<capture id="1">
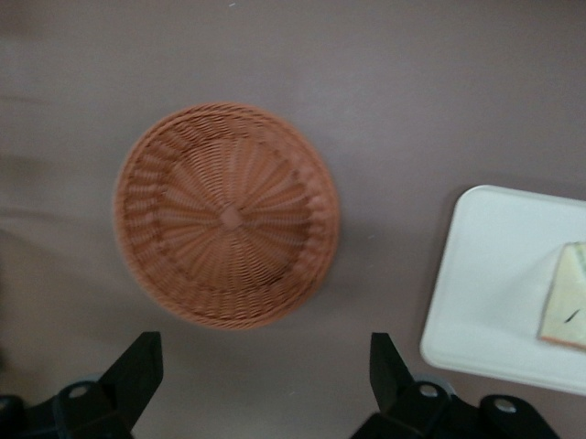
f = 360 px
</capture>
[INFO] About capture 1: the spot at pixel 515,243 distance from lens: 47.6 centimeters
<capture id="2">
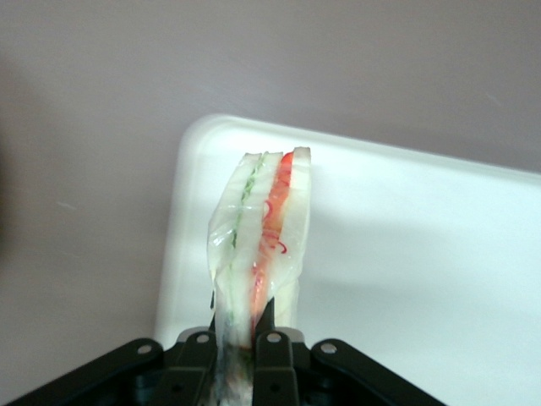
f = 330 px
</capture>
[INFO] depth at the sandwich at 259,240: 14.6 centimeters
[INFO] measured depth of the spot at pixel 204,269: 28.5 centimeters
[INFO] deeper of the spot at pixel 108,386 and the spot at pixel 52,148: the spot at pixel 52,148
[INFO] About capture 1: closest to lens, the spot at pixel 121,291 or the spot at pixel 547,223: the spot at pixel 547,223
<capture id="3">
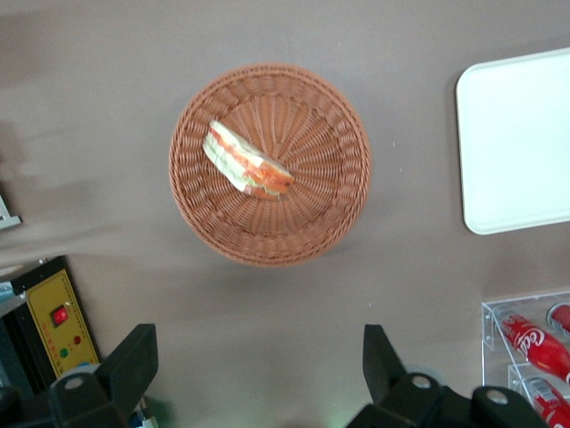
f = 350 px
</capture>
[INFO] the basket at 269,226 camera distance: 57.4 centimeters
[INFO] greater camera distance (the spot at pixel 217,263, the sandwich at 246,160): the spot at pixel 217,263
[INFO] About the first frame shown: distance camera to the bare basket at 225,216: 49.6 centimeters
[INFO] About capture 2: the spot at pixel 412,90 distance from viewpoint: 26.7 centimeters
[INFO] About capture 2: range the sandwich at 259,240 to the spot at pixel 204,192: 14.2 centimeters
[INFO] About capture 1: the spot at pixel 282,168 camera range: 47.8 centimeters
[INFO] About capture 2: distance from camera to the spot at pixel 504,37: 26.2 centimeters
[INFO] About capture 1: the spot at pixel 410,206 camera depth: 48.3 centimeters
